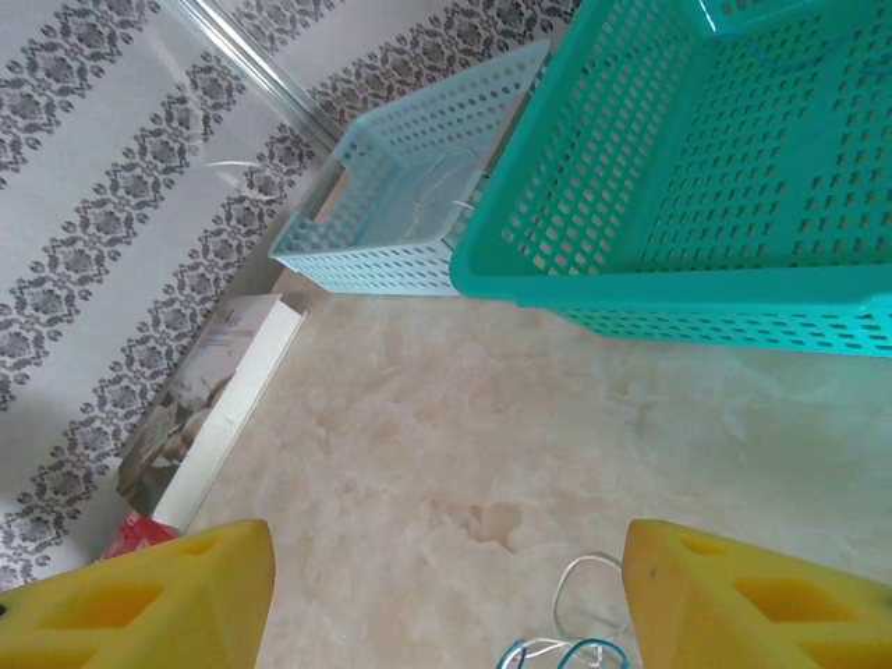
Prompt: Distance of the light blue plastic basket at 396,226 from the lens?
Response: 608 mm

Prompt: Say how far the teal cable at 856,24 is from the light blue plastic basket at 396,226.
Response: 417 mm

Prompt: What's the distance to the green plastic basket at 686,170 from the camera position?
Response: 374 mm

